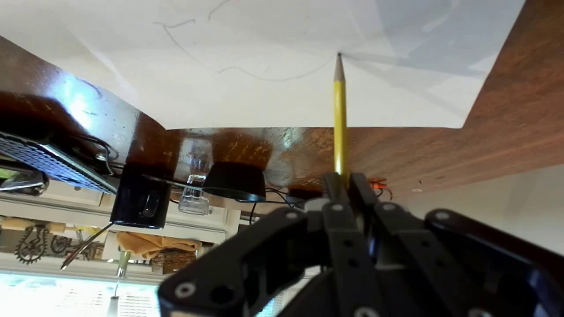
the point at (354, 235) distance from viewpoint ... 10.1 cm
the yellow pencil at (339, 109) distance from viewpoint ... 16.6 cm
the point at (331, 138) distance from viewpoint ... 30.4 cm
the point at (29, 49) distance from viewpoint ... 21.5 cm
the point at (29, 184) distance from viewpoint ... 63.9 cm
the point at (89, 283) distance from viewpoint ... 198.4 cm
